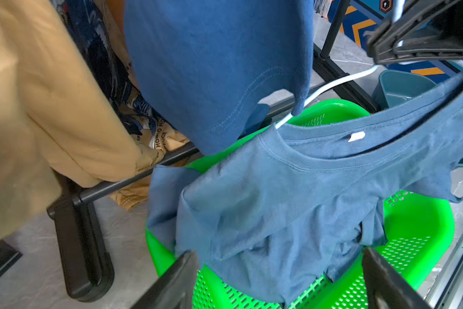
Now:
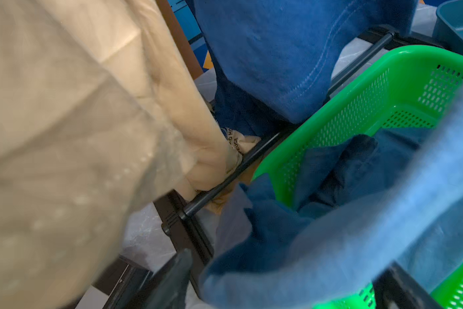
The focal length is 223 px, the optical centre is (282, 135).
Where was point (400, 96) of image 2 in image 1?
hidden
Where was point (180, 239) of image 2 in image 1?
[66, 227]
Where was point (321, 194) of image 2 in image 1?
hidden
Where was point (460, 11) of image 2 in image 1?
[394, 81]
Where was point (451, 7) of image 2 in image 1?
[389, 75]
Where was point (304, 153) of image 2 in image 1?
hidden
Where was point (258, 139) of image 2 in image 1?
[187, 139]
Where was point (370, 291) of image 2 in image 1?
out of view
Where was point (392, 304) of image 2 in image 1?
on the gripper
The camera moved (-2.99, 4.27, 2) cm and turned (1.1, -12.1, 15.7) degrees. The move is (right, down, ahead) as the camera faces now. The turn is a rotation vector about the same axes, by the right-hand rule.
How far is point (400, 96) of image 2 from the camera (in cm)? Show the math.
Match in image 1: hidden, so can't triangulate
Depth: about 40.9 cm
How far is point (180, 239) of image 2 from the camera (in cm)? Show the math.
Match in image 1: (66, 227)
Lens distortion: small, but non-square pixels can throw off triangulation
Depth: about 30.6 cm
